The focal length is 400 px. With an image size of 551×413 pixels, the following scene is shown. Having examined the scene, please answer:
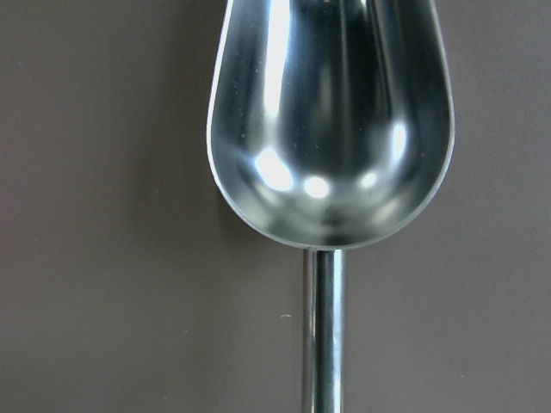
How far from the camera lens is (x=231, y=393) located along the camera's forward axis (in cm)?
22.4

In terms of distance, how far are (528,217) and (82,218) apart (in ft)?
0.747

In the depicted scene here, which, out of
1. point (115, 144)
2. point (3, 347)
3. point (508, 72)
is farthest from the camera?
point (3, 347)

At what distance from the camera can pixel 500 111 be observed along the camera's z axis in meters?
0.180

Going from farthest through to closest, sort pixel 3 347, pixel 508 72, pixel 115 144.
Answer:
pixel 3 347
pixel 115 144
pixel 508 72

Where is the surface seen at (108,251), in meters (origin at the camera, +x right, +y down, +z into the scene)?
(-0.093, 0.026, 0.221)

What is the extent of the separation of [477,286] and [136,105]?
0.193 metres

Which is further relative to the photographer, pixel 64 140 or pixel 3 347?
pixel 3 347

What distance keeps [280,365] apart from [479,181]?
13.9 centimetres

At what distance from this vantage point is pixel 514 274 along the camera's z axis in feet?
0.626

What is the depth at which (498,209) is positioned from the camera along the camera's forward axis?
187mm

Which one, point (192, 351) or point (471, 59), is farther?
point (192, 351)

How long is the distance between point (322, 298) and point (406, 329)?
4.6cm

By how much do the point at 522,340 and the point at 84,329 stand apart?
0.235 meters

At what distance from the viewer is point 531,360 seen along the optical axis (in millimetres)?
196

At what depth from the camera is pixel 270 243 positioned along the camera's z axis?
20.6cm

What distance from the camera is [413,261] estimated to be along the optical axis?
0.646ft

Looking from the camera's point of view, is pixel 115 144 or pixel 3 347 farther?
pixel 3 347

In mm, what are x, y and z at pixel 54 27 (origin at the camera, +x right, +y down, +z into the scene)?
(-115, -92, 205)

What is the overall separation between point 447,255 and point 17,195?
23.3cm

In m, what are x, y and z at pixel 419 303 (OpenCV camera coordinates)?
(0.072, 0.049, 0.200)

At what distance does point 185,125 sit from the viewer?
203 mm

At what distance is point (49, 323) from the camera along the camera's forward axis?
234 mm
